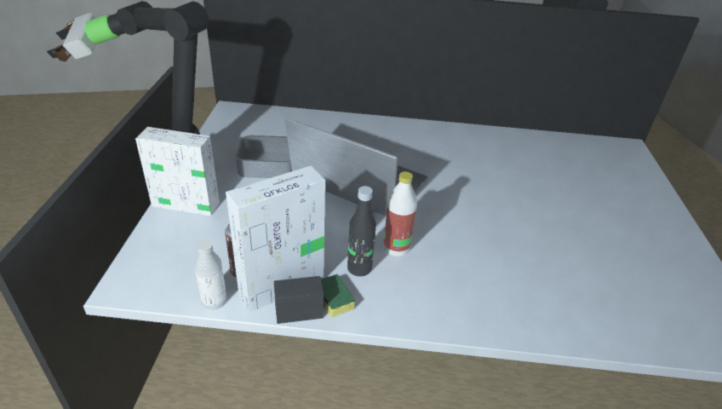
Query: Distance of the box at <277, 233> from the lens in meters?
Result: Depth: 1.05 meters.
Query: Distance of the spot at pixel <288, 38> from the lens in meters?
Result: Depth: 1.73 meters.
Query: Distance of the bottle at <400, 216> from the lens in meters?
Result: Depth: 1.23 meters.
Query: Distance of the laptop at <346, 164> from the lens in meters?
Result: Depth: 1.37 meters.
